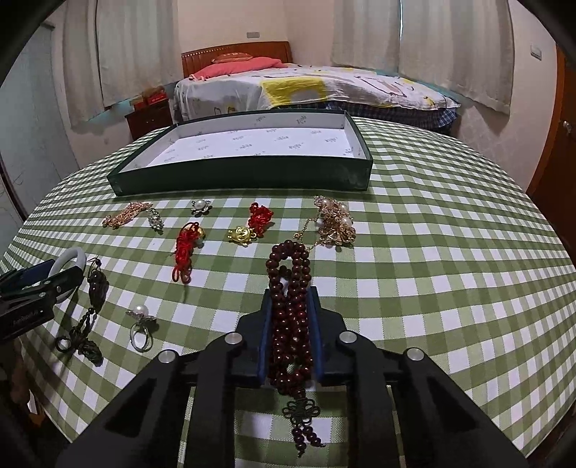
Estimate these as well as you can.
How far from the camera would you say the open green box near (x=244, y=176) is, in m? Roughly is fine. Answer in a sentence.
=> The open green box near (x=244, y=176) sits 0.21 m from the camera.
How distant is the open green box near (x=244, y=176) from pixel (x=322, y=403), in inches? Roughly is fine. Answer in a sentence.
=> The distance of pixel (x=322, y=403) from the open green box near (x=244, y=176) is about 8 in.
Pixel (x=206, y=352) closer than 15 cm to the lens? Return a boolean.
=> true
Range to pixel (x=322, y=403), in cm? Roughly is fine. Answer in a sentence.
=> Looking through the camera, pixel (x=322, y=403) is about 9 cm away.
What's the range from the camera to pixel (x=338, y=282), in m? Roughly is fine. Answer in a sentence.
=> The distance between the lens and pixel (x=338, y=282) is 0.14 m.
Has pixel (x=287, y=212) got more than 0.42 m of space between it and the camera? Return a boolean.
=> false
